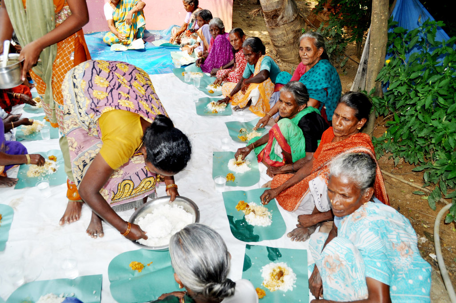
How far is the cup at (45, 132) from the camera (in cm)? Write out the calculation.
Edge pixels: (45, 125), (45, 140)
Actual span ≈ 11.3 cm
Span in the image = 140 - 125 = 15 px
Focal length ≈ 340 px
Distance from the camera = focal length × actual span / span in the image = 340 × 11.3 / 15 = 256.1 cm
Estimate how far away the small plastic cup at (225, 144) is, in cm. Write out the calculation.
Edge pixels: (225, 137), (225, 150)
Actual span ≈ 10.1 cm
Span in the image = 150 - 137 = 13 px
Distance from the camera = focal length × actual span / span in the image = 340 × 10.1 / 13 = 264.2 cm
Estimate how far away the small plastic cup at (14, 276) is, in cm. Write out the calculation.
Edge pixels: (16, 263), (16, 286)
Actual span ≈ 11.1 cm
Span in the image = 286 - 263 = 23 px
Distance from the camera = focal length × actual span / span in the image = 340 × 11.1 / 23 = 164.1 cm
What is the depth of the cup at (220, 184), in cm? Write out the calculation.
Edge pixels: (220, 175), (220, 192)
Actual span ≈ 10.6 cm
Span in the image = 192 - 175 = 17 px
Distance from the camera = focal length × actual span / span in the image = 340 × 10.6 / 17 = 212.0 cm
